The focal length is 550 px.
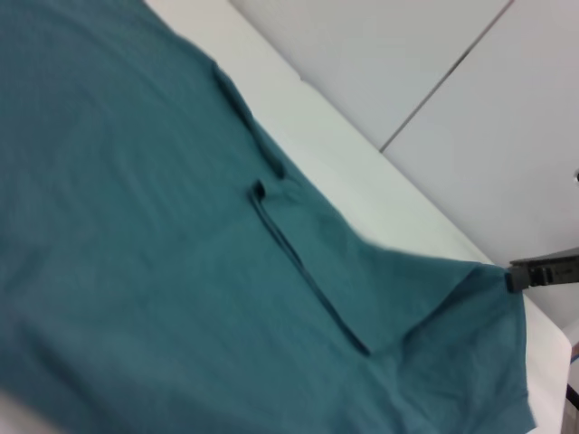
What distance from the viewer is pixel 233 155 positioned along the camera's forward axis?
551 millimetres

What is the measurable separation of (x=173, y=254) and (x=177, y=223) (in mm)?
36

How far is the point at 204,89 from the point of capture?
2.073ft

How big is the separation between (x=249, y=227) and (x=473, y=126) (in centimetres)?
53.9

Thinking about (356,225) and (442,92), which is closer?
(356,225)

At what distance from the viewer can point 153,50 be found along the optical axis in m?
0.625

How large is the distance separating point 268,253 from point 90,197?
0.152 meters

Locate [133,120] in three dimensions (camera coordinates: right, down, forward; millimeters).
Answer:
(-128, -86, 475)

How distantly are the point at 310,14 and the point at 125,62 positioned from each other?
1.724ft

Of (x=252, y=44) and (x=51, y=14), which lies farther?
(x=252, y=44)

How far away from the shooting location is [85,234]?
1.103ft

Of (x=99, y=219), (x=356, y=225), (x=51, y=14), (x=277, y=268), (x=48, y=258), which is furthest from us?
(x=356, y=225)

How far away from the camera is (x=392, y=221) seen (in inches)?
28.03

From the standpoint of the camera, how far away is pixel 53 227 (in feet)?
1.060

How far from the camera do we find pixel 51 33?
1.638 ft

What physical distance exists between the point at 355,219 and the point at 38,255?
15.80 inches

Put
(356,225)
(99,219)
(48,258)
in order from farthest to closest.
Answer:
(356,225) > (99,219) > (48,258)

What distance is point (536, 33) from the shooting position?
0.809 meters

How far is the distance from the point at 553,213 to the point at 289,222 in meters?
0.501

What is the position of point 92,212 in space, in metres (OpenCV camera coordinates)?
(-0.122, -0.005, 0.355)

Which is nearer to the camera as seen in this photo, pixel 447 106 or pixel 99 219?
pixel 99 219

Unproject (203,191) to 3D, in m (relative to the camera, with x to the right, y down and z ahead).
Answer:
(-0.067, -0.025, 0.461)

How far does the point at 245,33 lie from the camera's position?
96.0 cm
